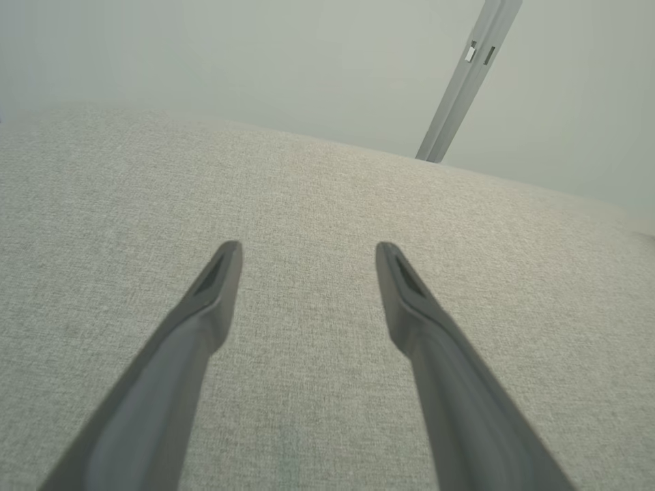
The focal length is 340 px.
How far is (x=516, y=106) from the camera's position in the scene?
0.743m

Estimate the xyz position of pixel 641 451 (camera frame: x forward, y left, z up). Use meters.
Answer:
(0.202, -0.187, -0.123)

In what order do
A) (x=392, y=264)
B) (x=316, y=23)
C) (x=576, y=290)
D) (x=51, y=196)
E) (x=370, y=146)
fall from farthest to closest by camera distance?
1. (x=370, y=146)
2. (x=316, y=23)
3. (x=576, y=290)
4. (x=51, y=196)
5. (x=392, y=264)

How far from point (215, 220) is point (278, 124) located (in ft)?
1.775

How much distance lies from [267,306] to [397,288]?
13.3cm

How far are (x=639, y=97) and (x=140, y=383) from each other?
3.495 ft

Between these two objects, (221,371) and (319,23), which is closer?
(221,371)

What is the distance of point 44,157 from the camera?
264 mm

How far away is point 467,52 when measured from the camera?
66.4 centimetres

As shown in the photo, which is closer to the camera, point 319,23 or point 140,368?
point 140,368

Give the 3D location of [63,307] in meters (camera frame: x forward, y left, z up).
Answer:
(0.169, 0.145, -0.035)

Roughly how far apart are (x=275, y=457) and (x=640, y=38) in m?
0.985

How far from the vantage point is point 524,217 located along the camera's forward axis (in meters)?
0.381

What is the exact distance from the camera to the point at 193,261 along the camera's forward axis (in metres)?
0.214

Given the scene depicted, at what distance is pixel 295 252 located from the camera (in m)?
0.243

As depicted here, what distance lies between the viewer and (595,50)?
677 mm

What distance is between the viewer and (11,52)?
1.913 feet

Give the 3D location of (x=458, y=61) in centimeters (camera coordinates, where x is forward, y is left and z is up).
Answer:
(67.3, -26.7, 37.6)

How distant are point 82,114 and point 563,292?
0.514m

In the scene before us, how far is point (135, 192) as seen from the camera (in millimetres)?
251

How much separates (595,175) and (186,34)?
3.333 feet

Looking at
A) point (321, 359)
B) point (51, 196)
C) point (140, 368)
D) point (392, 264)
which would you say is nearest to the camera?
point (140, 368)

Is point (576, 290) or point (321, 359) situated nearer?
point (321, 359)
